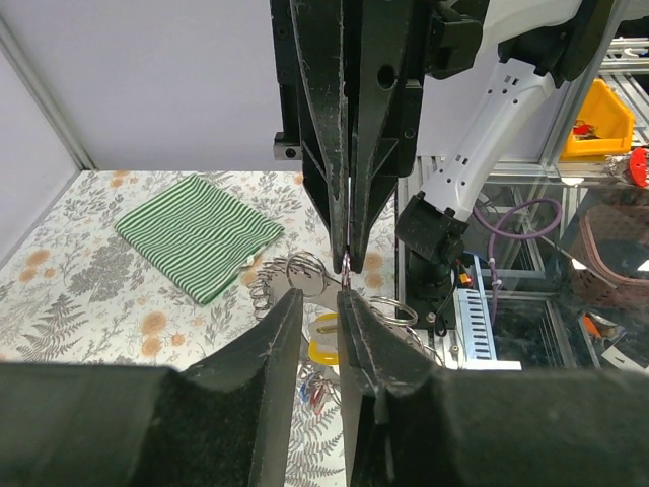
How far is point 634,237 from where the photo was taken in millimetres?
658

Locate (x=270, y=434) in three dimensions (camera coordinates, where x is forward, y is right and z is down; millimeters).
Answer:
(77, -11, 36)

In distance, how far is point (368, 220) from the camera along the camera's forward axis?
0.18 meters

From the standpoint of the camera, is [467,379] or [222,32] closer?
[467,379]

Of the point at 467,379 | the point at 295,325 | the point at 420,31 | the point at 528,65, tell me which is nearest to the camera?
the point at 467,379

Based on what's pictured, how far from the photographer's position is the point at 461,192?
1.612ft

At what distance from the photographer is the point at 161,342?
1.905 feet

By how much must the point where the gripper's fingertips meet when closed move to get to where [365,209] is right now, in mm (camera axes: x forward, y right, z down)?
(11, 20, -35)

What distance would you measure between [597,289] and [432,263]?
270 mm

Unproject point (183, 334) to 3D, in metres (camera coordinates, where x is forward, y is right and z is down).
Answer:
(0.588, -0.215, 0.128)

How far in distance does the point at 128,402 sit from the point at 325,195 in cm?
17.3

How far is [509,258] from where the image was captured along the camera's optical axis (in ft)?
2.11

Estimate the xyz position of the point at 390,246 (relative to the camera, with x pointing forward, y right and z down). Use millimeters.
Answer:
(678, 110, -5)

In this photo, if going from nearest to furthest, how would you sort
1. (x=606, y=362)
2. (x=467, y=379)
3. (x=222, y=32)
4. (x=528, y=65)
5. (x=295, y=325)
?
1. (x=467, y=379)
2. (x=295, y=325)
3. (x=528, y=65)
4. (x=606, y=362)
5. (x=222, y=32)

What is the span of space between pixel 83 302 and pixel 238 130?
44.7 centimetres

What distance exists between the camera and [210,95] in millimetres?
786

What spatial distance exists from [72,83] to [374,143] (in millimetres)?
880

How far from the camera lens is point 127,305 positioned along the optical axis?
63.0 cm

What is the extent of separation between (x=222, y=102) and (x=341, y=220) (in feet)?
2.39

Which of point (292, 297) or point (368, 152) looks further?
point (368, 152)

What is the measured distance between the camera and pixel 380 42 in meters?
0.16

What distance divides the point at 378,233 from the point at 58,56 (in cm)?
70.4

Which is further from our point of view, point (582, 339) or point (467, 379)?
point (582, 339)

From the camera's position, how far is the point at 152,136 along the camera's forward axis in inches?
34.21

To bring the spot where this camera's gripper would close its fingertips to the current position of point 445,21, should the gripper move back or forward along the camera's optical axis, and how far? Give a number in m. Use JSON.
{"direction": "forward", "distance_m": 0.109}

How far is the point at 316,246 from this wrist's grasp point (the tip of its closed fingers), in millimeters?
539

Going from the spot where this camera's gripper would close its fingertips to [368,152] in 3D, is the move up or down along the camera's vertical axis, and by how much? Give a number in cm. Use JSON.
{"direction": "up", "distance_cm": 5.8}
